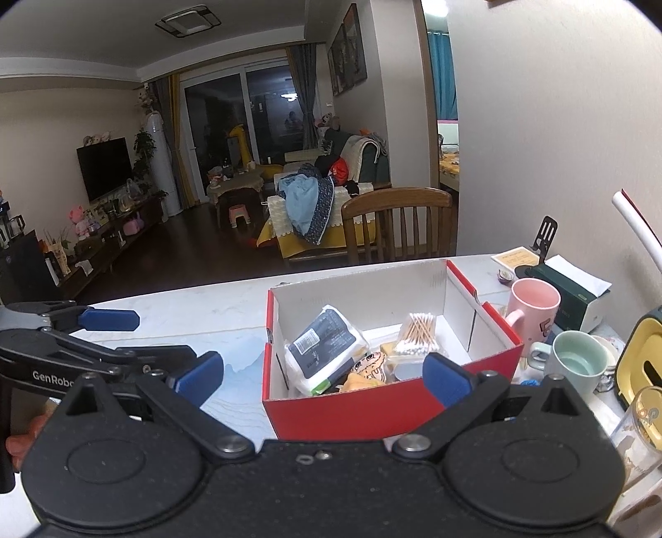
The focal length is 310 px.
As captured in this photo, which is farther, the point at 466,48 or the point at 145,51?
the point at 145,51

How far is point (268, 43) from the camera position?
10.893ft

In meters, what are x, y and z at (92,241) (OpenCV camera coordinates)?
(-2.470, -0.434, 2.557)

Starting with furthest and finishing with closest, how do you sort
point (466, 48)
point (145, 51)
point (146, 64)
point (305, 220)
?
point (146, 64) → point (145, 51) → point (305, 220) → point (466, 48)

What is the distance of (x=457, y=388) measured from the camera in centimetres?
9.6

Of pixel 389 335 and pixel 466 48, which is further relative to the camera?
pixel 466 48

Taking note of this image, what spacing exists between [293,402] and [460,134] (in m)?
1.09

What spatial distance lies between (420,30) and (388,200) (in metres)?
1.47

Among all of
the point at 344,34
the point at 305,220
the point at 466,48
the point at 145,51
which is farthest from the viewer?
the point at 145,51

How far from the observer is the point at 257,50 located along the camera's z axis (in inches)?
138.45

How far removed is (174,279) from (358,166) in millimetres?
1796

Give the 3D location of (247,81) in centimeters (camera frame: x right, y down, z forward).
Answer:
(-121.9, -313.1, 395.1)

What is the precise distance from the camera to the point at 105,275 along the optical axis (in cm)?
278.9

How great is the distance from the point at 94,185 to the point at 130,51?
189.0cm

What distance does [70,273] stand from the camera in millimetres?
2141

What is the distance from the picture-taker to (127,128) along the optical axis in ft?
11.23

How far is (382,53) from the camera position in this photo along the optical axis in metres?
1.58

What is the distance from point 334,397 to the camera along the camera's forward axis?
0.27 m

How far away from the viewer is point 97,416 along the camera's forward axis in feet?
0.17

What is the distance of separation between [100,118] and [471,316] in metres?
4.55

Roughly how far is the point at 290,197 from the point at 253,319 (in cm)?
144.2

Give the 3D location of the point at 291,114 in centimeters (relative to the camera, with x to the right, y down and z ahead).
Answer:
(-52.7, -263.1, 430.7)
